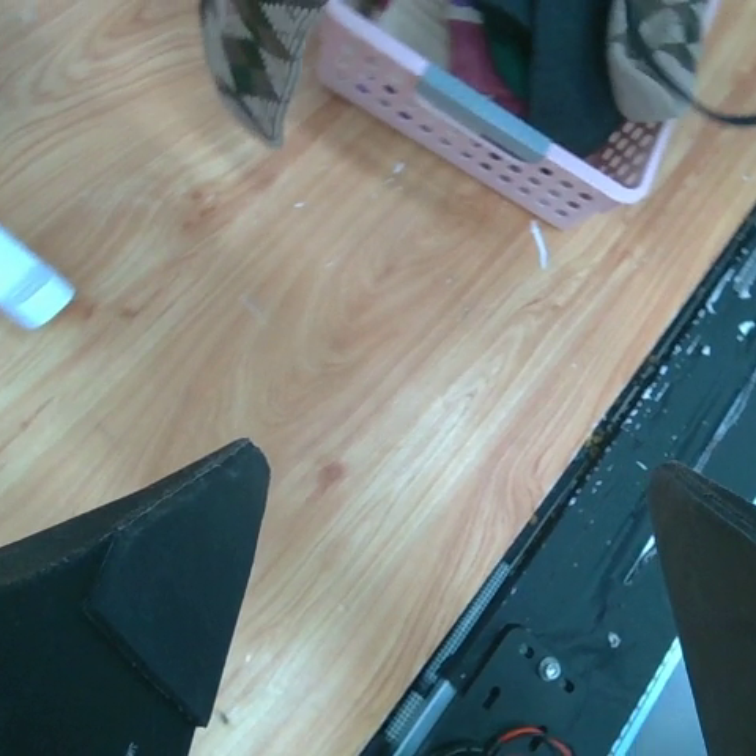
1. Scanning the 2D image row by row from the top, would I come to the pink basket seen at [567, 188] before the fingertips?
Yes.
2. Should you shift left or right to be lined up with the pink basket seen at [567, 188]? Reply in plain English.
In the photo, the pink basket is found to the right of the gripper.
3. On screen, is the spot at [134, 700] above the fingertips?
No.
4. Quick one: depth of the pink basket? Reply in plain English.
The pink basket sits 41.1 cm from the camera.
